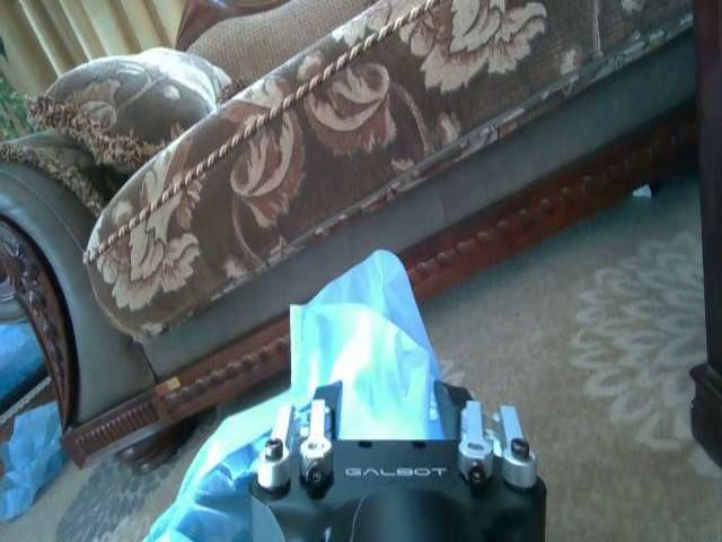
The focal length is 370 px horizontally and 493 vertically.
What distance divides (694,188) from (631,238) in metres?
0.162

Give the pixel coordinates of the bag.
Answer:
(364,340)

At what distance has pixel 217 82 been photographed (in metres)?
1.215

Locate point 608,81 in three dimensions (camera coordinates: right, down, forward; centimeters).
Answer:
(41.5, -25.0, 61.9)

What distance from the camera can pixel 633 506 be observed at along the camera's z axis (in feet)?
1.316

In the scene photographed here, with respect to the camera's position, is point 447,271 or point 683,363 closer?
point 683,363

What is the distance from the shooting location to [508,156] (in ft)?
2.161

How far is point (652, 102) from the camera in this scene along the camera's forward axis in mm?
637

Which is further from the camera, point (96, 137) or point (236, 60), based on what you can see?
point (236, 60)

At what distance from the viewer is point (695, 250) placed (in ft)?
2.025

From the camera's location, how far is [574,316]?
0.639m

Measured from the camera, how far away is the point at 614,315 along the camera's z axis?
60.2cm

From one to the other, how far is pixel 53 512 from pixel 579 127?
4.642 feet

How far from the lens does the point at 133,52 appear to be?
205.6 cm

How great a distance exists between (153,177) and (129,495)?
0.604 m

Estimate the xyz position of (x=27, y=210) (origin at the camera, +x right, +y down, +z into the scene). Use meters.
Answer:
(-0.639, -0.095, 0.690)

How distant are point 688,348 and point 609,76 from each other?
1.147 ft

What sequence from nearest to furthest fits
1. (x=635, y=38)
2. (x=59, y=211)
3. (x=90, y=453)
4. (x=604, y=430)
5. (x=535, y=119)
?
(x=604, y=430)
(x=635, y=38)
(x=535, y=119)
(x=59, y=211)
(x=90, y=453)
